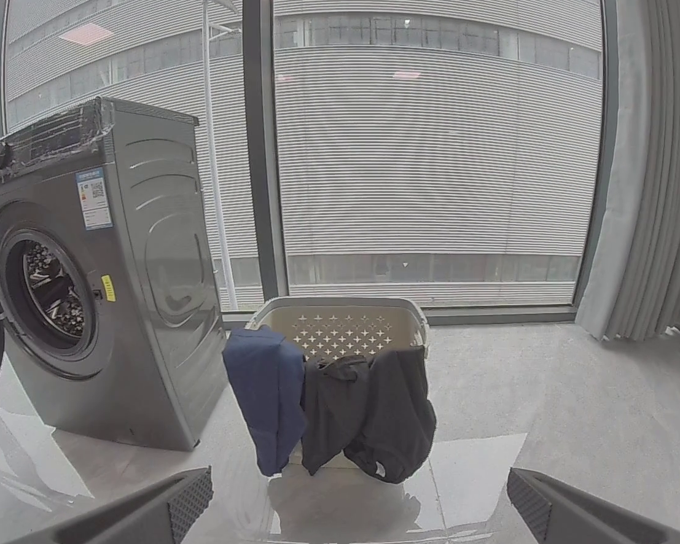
What's the range from the camera to the point at [508, 98], in m? A rough figure will do. Answer in JSON. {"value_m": 1.14}
What's the range from the camera to the basket @ [341, 325], in m? A rough figure will do. Answer in JSON. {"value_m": 0.82}
What's the range from the camera to the point at [411, 275], in m? A rough figure will do. Answer in JSON. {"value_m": 1.39}
What's the range from the camera to the point at [230, 283], in m? A rough figure will do. Answer in JSON. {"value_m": 1.39}
What's the range from the camera to the point at [120, 352], in m? A rough figure will do. Answer in JSON. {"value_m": 0.61}
